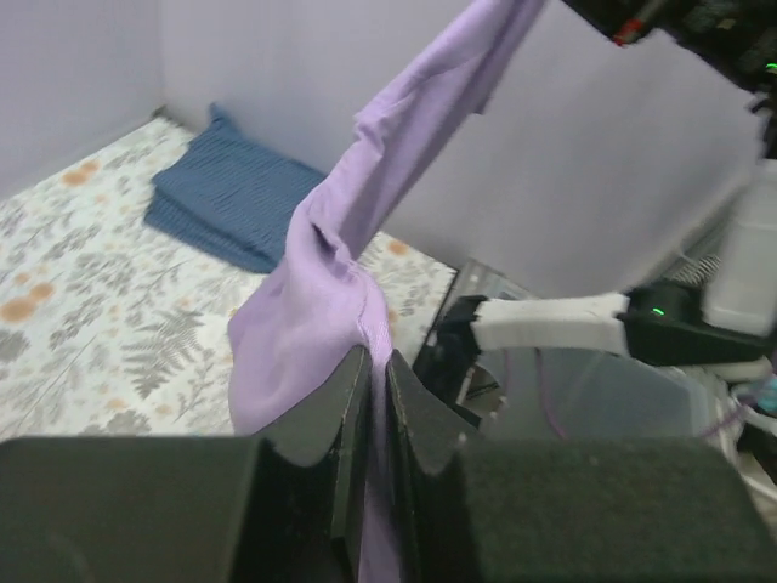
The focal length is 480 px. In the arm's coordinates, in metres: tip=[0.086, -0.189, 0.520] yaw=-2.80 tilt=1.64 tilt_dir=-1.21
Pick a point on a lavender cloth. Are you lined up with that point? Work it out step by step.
Lavender cloth: pixel (317, 306)
Where the gripper would land if it went straight down: (374, 353)
Error right in the image ~ -0.019 m
Error up in the image ~ 0.014 m
Image right, in the arm's axes = (cos(yaw), sin(yaw)) = (cos(-2.80), sin(-2.80)) = (-0.942, -0.335)
Image up, in the arm's axes = (-sin(yaw), cos(yaw)) = (0.335, -0.942)
Move = error right * image right + error up * image up = -0.019 * (-0.942, -0.335) + 0.014 * (0.335, -0.942) = (0.023, -0.007) m
Target = tip + move = (0.086, -0.189) + (0.023, -0.007) = (0.109, -0.196) m
Distance to move = sqrt(0.023**2 + (-0.007)**2) = 0.024 m
Lined up (within 0.02 m)? 0.024 >= 0.02, so no
